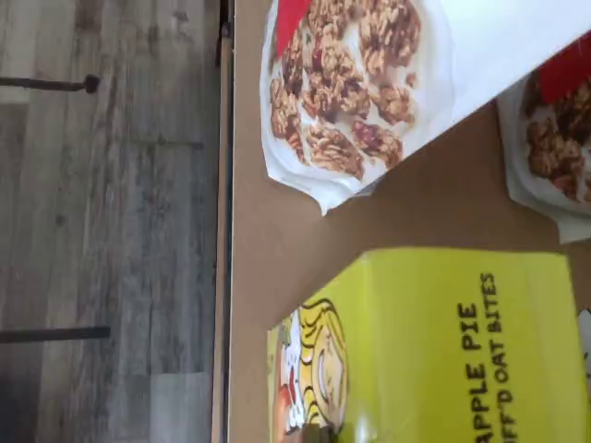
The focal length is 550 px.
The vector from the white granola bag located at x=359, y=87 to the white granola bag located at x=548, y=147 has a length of 0.123 metres.
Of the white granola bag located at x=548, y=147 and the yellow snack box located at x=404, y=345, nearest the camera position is the yellow snack box.
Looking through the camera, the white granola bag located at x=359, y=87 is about 0.194 metres away.
